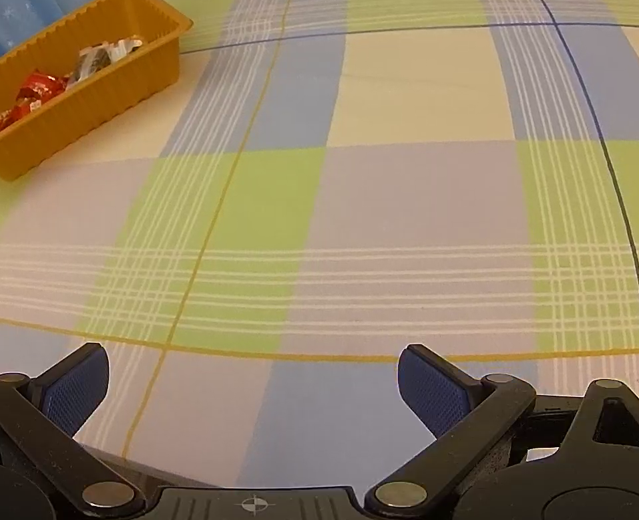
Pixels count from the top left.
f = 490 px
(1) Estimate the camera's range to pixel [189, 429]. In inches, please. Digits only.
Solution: 10.4
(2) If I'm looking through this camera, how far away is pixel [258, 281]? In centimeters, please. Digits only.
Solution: 31.8
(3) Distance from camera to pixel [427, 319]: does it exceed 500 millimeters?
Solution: No.
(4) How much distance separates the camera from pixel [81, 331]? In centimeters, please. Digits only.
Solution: 31.7
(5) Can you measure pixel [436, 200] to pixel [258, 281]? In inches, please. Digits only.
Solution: 5.1
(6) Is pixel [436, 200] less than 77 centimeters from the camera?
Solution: Yes.
